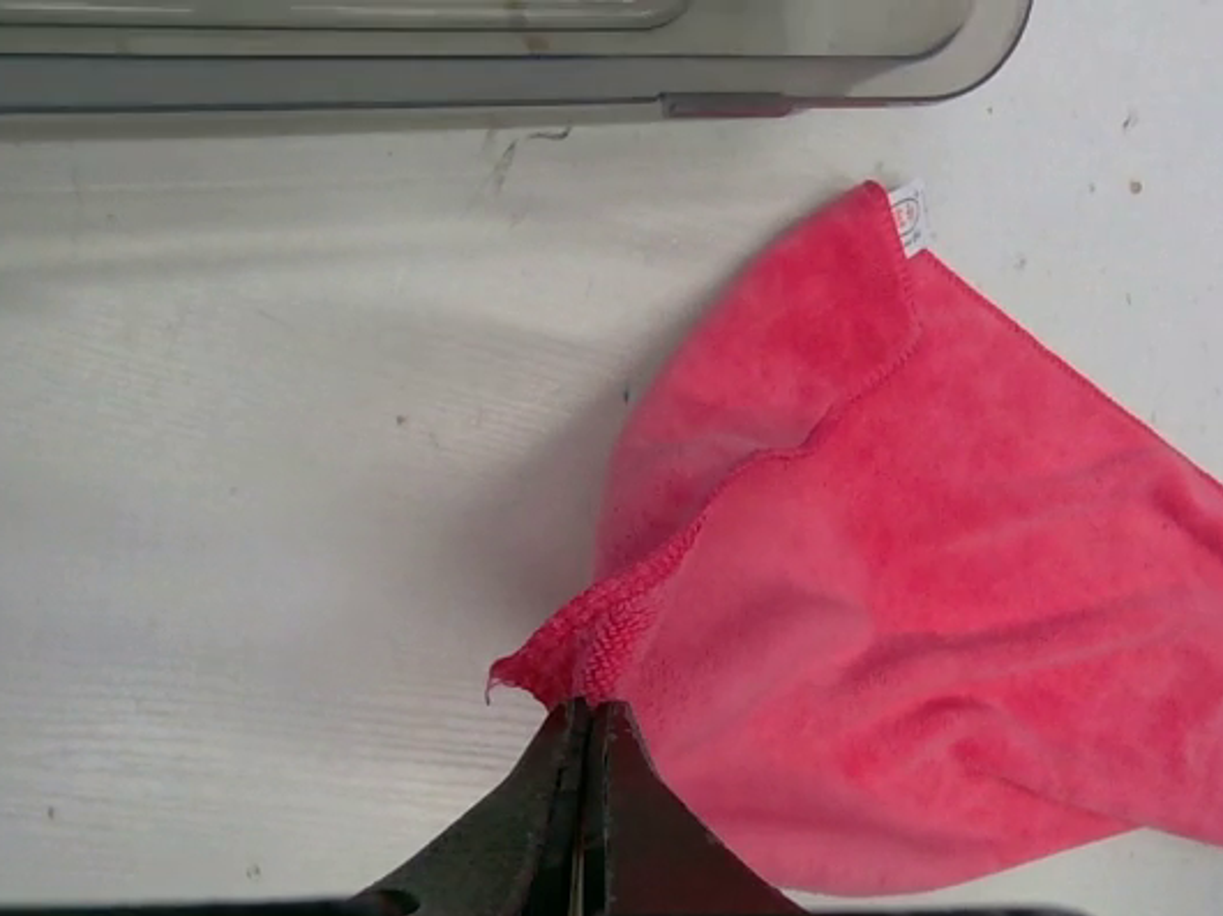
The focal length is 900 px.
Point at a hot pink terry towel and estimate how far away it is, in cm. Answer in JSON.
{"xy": [933, 628], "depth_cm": 36.2}
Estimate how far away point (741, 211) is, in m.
0.32
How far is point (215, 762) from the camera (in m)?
0.28
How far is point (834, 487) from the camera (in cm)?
34.2
